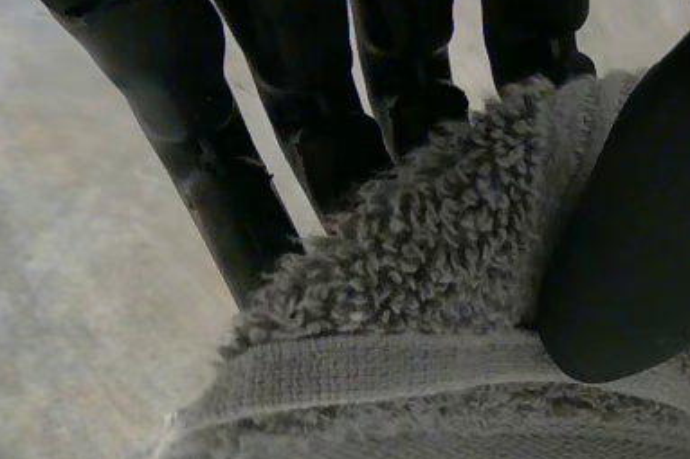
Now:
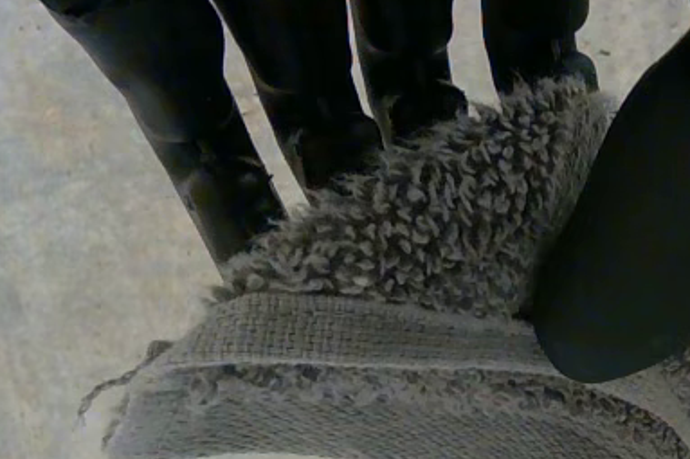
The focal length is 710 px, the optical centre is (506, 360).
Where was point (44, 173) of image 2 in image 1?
[55, 194]
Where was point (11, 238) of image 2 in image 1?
[54, 271]
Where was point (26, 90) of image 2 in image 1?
[1, 118]
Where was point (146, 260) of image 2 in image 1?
[188, 240]
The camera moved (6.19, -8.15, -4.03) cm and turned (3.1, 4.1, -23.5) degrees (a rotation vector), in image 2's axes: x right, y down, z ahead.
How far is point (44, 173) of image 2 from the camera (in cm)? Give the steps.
Same point in image 1: (55, 194)
Lens distortion: small
Without the rotation = (55, 194) rotated by (-3.1, -4.1, 23.5) degrees = (92, 47)
Disparity in y = 47 − 173 = -126 px
Pixels from centre = 47 − 360 = -313 px
Depth = (focal length × move down − pixels from centre × move ahead) / disparity = (710 × (-8.15) − (-313) × (-4.03)) / (-126) = (-5786.5 − 1261.39) / (-126) = -7047.89 / (-126) = 55.9 cm
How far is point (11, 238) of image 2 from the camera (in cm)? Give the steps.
Same point in image 1: (54, 271)
Lens distortion: small
Without the rotation = (54, 271) rotated by (-3.1, -4.1, 23.5) degrees = (56, 117)
Disparity in y = 117 − 238 = -121 px
Pixels from centre = 117 − 360 = -243 px
Depth = (focal length × move down − pixels from centre × move ahead) / disparity = (710 × (-8.15) − (-243) × (-4.03)) / (-121) = (-5786.5 − 979.29) / (-121) = -6765.79 / (-121) = 55.9 cm
